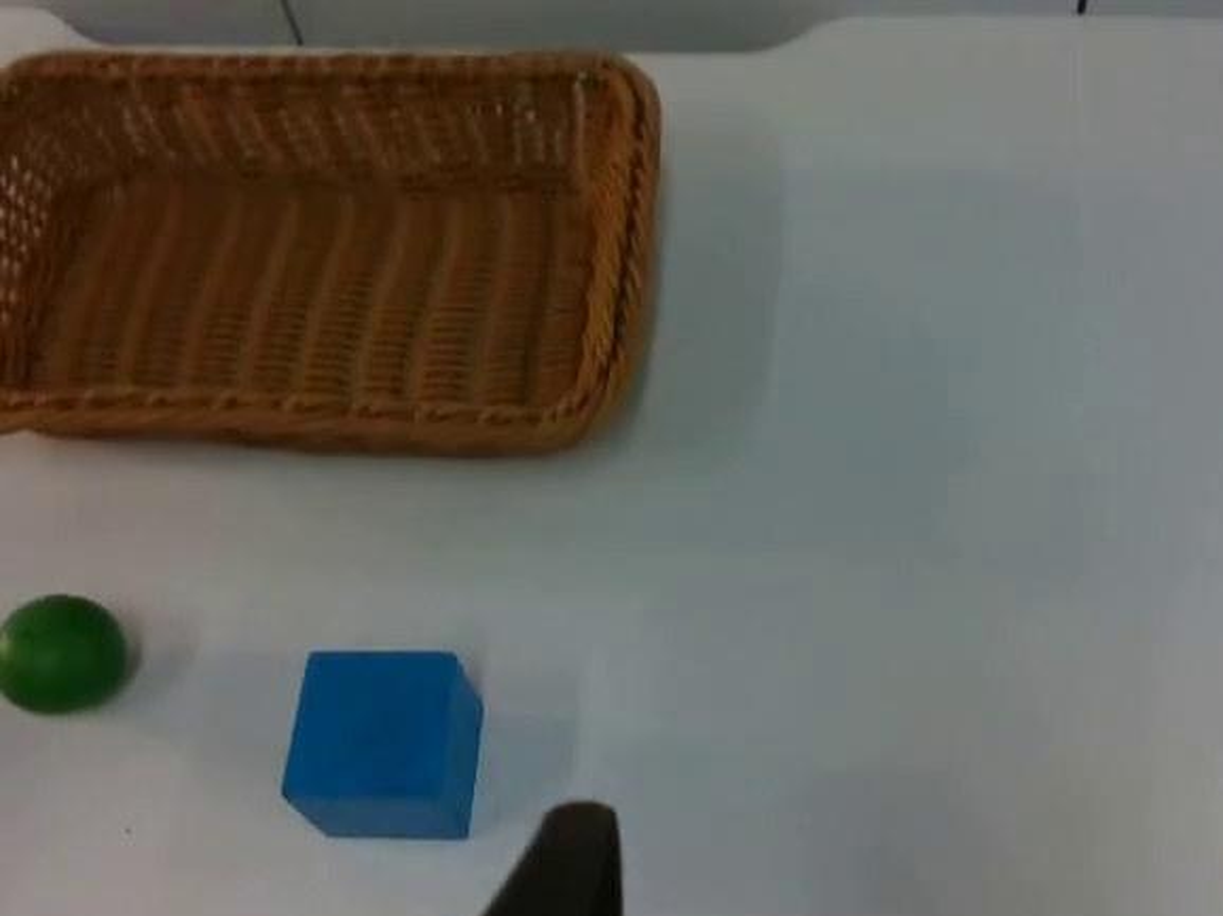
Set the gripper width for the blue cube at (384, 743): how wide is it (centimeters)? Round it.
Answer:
6
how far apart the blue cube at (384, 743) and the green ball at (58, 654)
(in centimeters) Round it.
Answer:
13
